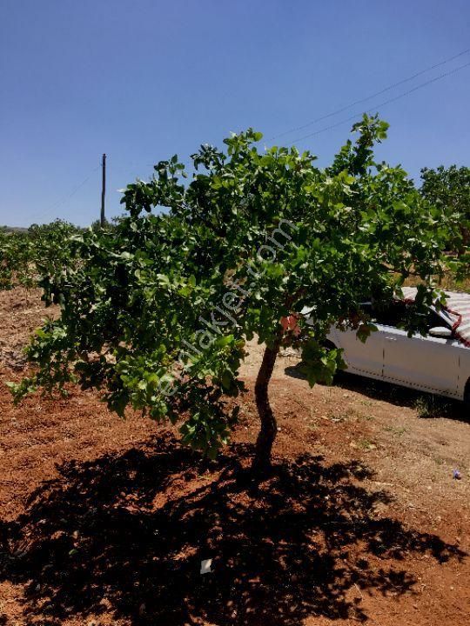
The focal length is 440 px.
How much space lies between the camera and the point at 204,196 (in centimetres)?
363

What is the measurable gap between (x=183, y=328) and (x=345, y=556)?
2444mm

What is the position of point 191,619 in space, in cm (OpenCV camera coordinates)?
(-30, 209, 302)

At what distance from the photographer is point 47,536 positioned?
13.1 feet

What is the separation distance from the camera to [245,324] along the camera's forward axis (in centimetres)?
271

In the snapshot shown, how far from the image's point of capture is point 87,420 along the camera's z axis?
611 centimetres

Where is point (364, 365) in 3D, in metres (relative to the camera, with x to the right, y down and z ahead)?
(2.20, 0.90, 7.57)

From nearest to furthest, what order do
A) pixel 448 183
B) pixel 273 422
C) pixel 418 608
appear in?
pixel 418 608
pixel 273 422
pixel 448 183

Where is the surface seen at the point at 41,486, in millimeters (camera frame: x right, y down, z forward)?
(-2049, 1837, 4699)

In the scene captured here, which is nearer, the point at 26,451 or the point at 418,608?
the point at 418,608

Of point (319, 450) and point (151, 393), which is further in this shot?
point (319, 450)

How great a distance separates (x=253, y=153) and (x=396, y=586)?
3429 millimetres

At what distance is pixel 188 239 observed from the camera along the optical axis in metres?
3.23

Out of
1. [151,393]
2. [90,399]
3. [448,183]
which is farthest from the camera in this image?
[448,183]

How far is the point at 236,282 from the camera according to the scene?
327 cm

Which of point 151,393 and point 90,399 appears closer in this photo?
point 151,393

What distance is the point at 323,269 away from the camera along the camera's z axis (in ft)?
8.84

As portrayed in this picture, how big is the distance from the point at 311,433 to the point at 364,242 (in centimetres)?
351

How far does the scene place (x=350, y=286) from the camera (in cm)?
301

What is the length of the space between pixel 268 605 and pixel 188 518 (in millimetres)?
1211

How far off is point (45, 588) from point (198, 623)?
4.16 ft

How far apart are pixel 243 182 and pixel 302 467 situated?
3.23 m

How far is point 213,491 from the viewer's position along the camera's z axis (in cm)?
450
